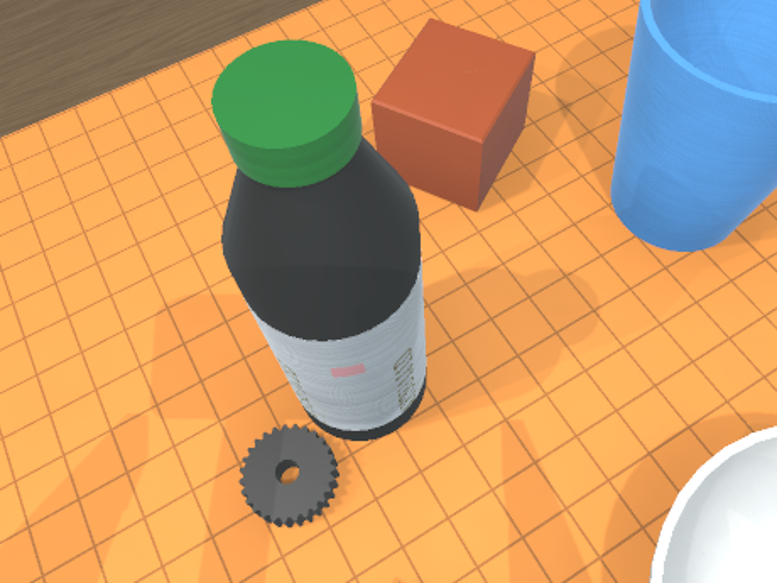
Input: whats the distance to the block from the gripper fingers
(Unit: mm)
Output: 232 mm
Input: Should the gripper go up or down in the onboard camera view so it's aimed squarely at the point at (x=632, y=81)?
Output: up
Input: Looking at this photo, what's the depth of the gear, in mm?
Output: 256 mm
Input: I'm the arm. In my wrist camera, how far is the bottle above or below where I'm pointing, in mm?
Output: up: 6 mm
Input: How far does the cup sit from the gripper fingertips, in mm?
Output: 200 mm
